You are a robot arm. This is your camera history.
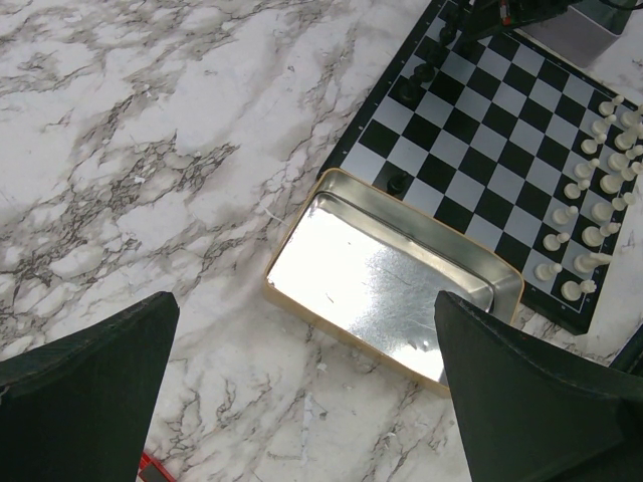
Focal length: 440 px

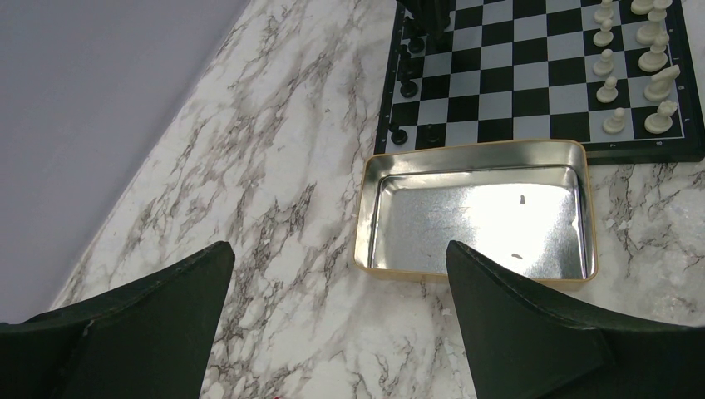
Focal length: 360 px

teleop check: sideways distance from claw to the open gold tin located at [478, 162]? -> 5.0 in to the right
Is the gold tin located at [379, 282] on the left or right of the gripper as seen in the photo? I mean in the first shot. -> Right
